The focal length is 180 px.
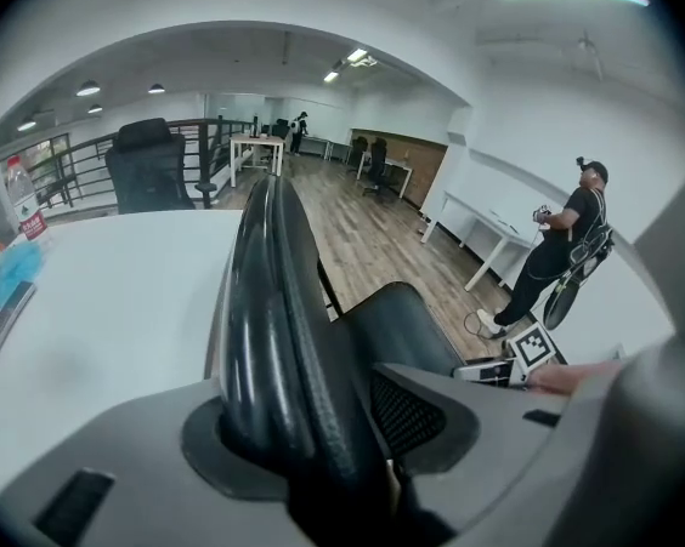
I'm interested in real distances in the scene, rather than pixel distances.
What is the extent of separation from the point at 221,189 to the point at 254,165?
1623 mm

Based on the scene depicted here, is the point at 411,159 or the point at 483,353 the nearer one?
the point at 483,353

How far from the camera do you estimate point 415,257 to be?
208.1 centimetres

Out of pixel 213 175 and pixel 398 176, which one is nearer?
pixel 213 175

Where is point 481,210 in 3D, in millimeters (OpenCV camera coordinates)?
(2156, -973, 2415)

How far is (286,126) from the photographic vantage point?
378.6cm

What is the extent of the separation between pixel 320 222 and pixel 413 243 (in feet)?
4.123

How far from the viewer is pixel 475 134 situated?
2.154 metres

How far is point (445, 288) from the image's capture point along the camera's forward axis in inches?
69.52

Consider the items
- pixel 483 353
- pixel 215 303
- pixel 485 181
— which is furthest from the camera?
pixel 485 181

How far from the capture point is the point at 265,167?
3555mm

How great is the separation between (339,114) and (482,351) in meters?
7.378

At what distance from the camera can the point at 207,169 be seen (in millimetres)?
1818

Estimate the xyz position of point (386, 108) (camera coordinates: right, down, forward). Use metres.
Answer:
(1.287, -4.570, 4.046)

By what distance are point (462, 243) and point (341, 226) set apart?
2080mm

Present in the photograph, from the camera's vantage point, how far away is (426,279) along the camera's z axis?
5.871 feet

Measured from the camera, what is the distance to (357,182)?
4.333 metres
